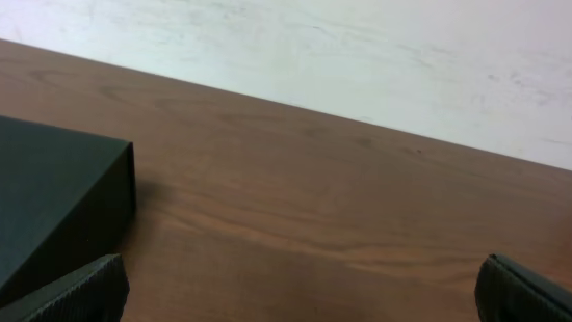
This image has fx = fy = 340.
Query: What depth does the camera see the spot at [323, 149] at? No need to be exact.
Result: About 51cm
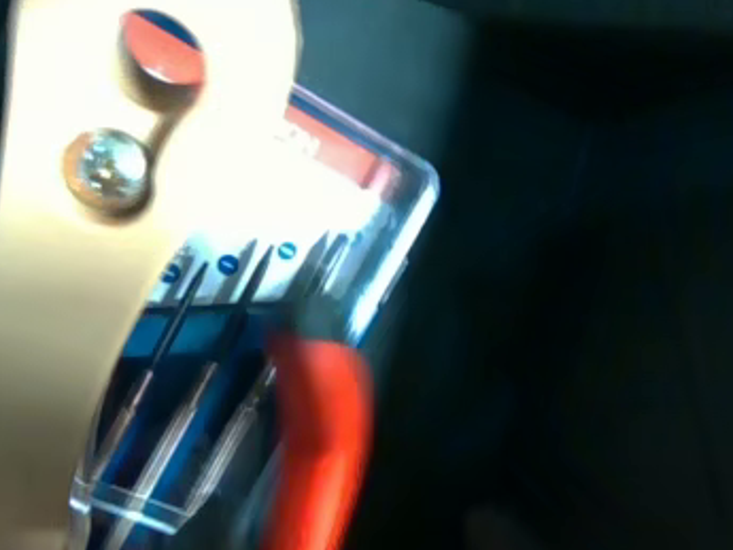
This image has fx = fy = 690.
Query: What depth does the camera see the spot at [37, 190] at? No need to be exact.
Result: About 7cm
